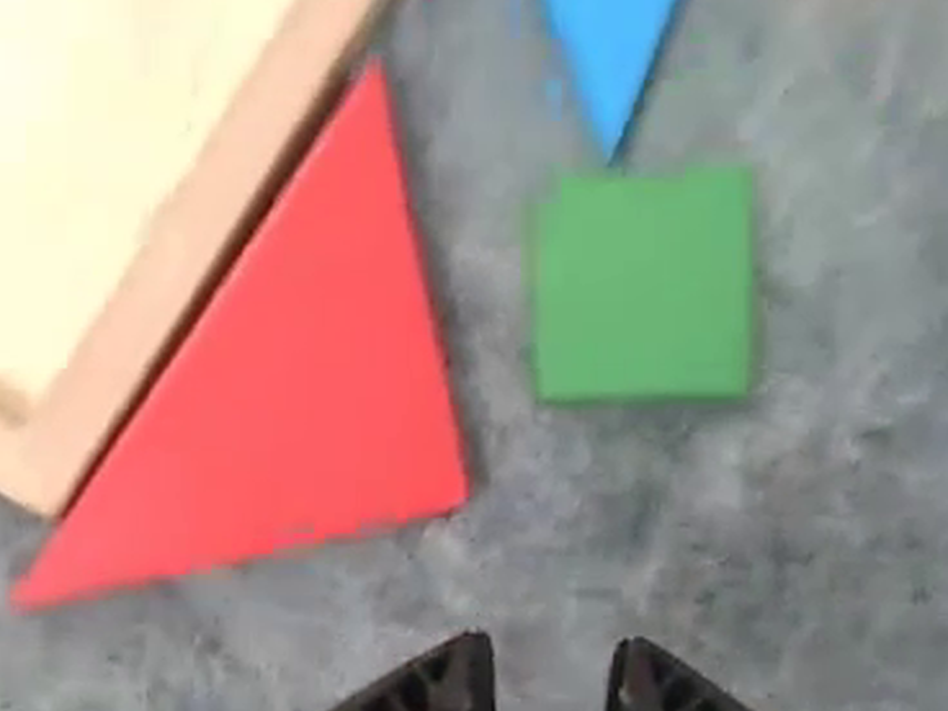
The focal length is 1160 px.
- Sorting the green square and the red triangle by pixel x in ascending order, which comes first, the green square or the red triangle?
Options: the green square | the red triangle
- the red triangle
- If a box is put right beside the green square on its right-hand side in the picture, is it horizontally closer to the red triangle than the green square is?
Options: yes | no
- no
- Is the wooden tray at 27,91 neither left of the centre nor in the exact middle of the photo?
Options: yes | no
- no
- If something struck the wooden tray at 27,91 on its left as seen in the photo, would the wooden tray at 27,91 move toward the middle or the edge of the frame?
Options: the edge | the middle
- the middle
